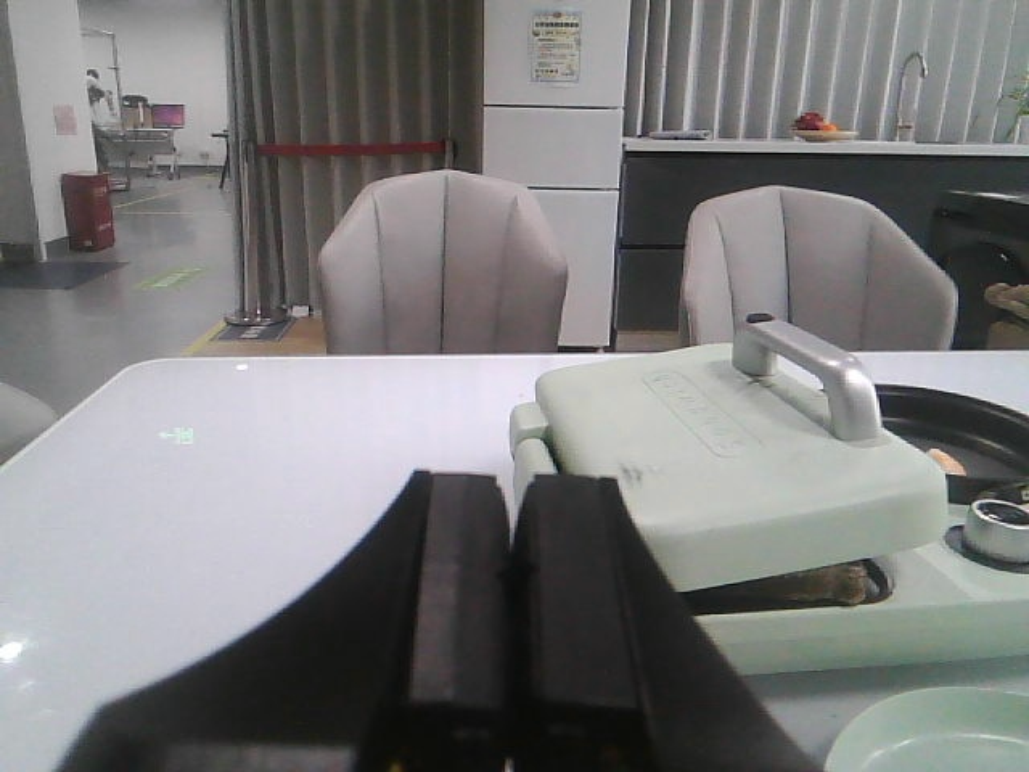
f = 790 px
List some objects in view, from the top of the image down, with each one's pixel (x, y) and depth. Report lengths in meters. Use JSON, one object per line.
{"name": "beige chair", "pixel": [436, 261], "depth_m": 1.628}
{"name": "beige chair", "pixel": [836, 267], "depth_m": 1.420}
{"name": "beige chair", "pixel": [23, 417], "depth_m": 0.707}
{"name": "black round pan", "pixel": [991, 441], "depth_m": 0.569}
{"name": "pale green electric grill", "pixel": [766, 454], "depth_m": 0.402}
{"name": "pale green plate", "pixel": [947, 729], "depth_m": 0.360}

